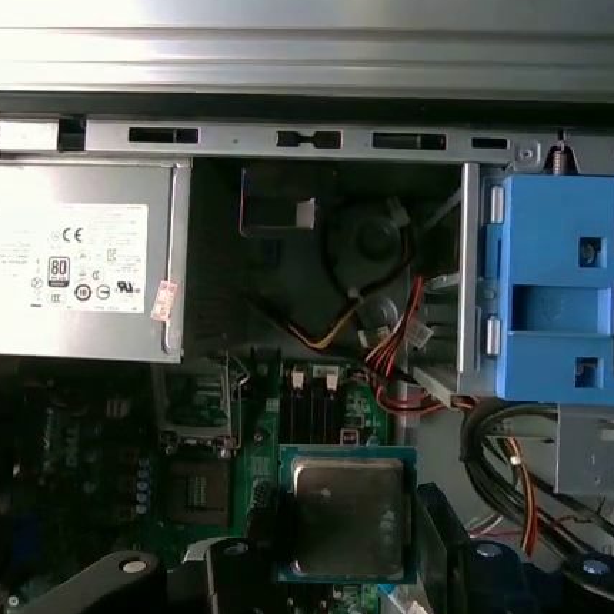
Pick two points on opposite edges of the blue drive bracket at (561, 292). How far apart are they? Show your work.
True size ≈ 8.1 cm
Opposite edges: (561, 176), (561, 403)
Size in the image = 403 - 176 = 227 px
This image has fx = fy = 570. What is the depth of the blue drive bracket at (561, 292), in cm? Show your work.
Distance = focal length × true size / size in the image = 570 × 8.1 / 227 = 20.3 cm
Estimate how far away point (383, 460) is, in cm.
15.4
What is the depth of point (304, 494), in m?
0.152
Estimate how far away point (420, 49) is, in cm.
20.0
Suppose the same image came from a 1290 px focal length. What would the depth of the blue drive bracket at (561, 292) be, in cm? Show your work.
Distance = focal length × true size / size in the image = 1290 × 8.1 / 227 = 46.0 cm
